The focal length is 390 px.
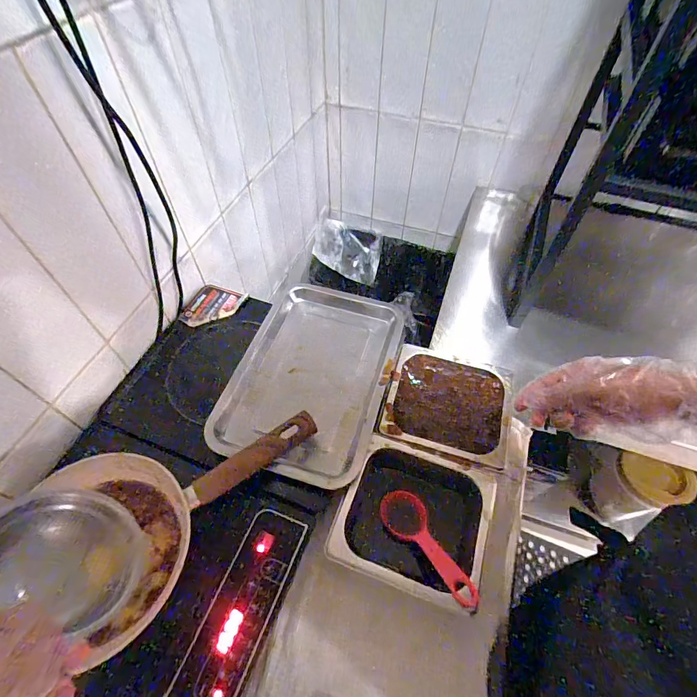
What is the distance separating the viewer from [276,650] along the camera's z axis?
432 millimetres

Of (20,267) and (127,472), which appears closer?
(20,267)

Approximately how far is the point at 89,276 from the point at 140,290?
0.301 feet

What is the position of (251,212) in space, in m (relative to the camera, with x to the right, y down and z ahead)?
(-0.202, -0.284, 0.810)

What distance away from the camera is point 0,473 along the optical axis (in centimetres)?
43.6

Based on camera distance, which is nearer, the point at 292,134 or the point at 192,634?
the point at 192,634

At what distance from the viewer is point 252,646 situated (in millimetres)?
406

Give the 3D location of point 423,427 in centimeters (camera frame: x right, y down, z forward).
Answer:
(10.3, 10.9, 53.4)

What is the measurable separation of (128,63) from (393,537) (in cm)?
63.5

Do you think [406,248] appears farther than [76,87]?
Yes

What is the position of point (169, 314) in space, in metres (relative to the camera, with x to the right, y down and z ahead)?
(-0.288, -0.055, 0.624)

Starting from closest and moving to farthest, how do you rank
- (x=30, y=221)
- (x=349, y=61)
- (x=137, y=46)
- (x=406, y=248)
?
(x=30, y=221) < (x=137, y=46) < (x=349, y=61) < (x=406, y=248)

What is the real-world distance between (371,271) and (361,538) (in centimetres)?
91.6

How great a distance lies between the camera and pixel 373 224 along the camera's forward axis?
3.961ft

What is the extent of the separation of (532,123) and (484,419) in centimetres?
78.3

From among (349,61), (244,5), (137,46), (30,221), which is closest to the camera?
(30,221)

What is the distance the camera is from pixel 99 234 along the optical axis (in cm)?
47.3

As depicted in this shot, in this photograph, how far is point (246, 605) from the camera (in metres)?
0.42

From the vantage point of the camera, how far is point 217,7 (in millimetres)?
544

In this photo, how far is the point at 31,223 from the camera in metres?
0.40

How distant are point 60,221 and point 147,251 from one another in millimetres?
137

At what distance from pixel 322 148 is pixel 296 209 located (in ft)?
0.61

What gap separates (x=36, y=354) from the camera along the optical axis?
0.44m
